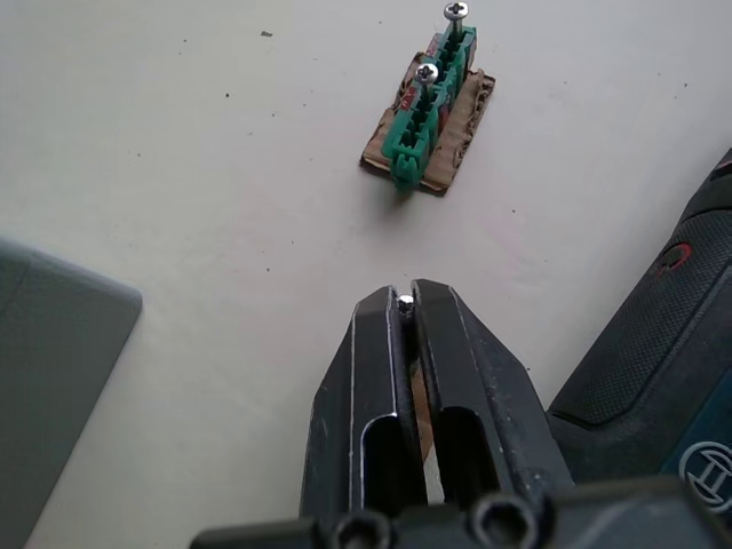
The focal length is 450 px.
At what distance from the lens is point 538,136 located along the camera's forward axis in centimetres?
13.2

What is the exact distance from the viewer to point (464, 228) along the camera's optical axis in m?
0.127

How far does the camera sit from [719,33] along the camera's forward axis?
0.138 m

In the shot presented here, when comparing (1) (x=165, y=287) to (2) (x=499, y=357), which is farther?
(1) (x=165, y=287)

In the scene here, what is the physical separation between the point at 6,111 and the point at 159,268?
0.267 feet

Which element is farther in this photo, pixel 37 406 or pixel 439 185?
pixel 439 185

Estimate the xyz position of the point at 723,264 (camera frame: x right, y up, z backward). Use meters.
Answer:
(0.069, 0.002, -0.085)

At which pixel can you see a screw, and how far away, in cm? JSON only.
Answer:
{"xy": [407, 300], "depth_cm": 10.0}

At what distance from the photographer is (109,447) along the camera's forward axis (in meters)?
0.119

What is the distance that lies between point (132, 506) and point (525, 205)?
13.5 cm

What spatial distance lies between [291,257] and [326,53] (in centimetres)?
7.0

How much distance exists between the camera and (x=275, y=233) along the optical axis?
0.432 ft

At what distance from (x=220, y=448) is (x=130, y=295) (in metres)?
0.049

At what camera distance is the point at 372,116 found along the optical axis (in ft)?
0.454

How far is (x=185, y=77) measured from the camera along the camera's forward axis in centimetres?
14.6

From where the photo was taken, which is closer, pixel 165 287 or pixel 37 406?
pixel 37 406

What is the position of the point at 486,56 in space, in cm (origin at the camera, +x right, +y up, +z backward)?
(3.8, 6.8, -13.9)

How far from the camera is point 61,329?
0.331 feet
